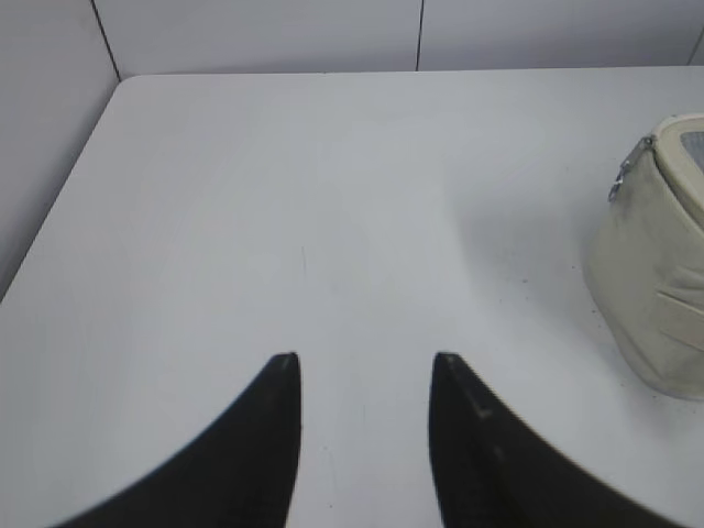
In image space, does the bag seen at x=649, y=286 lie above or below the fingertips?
Above
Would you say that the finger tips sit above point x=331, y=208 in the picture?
No
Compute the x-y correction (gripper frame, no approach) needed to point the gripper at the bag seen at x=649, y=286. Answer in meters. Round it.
Right by 0.19 m / down by 0.08 m
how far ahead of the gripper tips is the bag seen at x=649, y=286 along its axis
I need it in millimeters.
227 mm
